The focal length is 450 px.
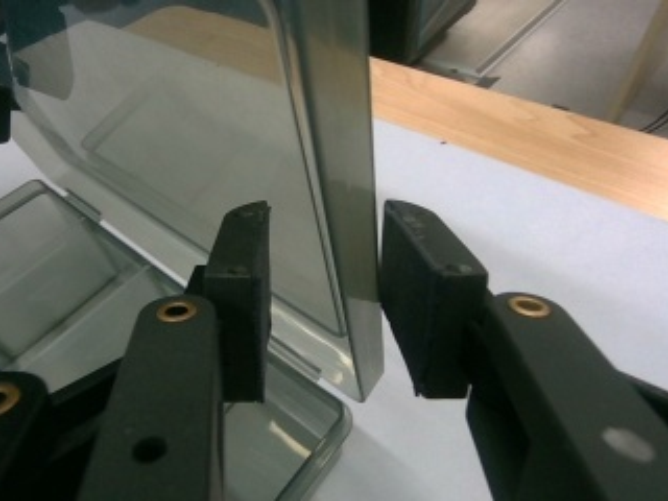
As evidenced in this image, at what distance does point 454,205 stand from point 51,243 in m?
0.197

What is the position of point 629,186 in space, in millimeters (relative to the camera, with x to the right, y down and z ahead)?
(172, -37, 281)

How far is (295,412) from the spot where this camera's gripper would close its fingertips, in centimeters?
8.5

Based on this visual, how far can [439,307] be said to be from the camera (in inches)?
3.14

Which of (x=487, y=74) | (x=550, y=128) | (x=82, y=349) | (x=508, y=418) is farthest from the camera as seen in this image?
(x=487, y=74)

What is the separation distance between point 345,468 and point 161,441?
0.134 metres

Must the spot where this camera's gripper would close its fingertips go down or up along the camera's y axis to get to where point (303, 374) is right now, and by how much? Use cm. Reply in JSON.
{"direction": "down", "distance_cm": 3.3}

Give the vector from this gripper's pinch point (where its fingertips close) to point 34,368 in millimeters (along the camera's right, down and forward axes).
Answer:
(-104, 33, 37)

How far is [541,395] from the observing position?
0.058 meters

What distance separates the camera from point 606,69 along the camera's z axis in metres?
1.669

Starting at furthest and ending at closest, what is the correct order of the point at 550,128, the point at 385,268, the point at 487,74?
the point at 487,74, the point at 550,128, the point at 385,268

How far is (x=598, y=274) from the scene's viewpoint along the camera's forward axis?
215 millimetres

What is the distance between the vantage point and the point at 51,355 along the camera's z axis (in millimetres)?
153

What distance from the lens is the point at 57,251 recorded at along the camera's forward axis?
0.188m

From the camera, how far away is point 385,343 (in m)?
0.199

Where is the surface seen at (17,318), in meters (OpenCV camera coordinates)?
(-0.139, 0.030, 0.186)

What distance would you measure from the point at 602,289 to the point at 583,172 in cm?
11.0

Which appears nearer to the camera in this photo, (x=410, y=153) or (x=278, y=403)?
(x=278, y=403)

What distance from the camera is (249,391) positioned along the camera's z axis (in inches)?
3.25

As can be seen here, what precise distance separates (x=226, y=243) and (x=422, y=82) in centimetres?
32.5

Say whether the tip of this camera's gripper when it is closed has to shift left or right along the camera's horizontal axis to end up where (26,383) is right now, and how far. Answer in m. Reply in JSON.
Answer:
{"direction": "left", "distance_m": 0.039}

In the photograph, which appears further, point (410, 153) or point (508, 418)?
point (410, 153)

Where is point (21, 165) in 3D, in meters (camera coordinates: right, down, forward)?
(-0.216, -0.059, 0.294)

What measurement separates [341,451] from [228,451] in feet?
0.139

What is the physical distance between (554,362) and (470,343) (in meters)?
0.017

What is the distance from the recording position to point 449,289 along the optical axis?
0.079 metres

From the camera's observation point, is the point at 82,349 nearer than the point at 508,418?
No
